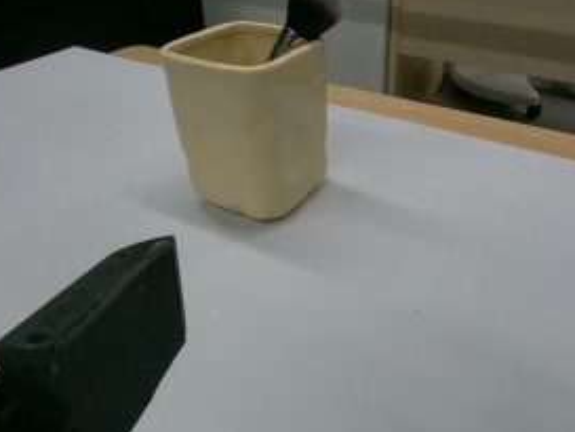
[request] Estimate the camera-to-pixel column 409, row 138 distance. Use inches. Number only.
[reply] 16.2
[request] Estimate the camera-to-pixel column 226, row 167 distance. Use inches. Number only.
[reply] 11.9
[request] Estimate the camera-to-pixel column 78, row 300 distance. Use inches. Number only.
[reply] 2.6
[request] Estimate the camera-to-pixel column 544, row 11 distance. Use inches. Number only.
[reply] 46.3
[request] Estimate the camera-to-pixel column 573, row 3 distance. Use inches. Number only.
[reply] 44.1
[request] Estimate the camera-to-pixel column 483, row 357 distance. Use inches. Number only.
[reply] 8.7
